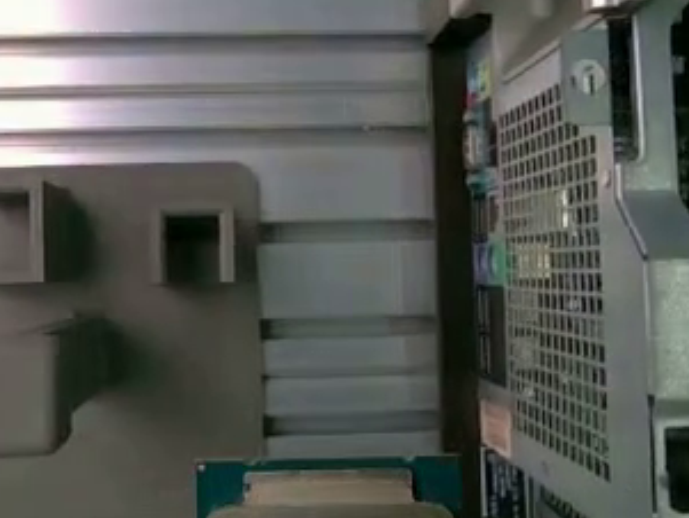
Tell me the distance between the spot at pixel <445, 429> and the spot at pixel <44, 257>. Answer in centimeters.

17.0cm

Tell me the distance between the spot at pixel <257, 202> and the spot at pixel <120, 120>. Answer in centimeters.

6.7cm

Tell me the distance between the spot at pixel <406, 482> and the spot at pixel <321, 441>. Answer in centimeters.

22.0cm

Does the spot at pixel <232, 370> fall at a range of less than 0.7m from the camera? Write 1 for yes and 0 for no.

1

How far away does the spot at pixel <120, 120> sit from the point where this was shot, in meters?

0.371m

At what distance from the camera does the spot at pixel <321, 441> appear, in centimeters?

37.9cm

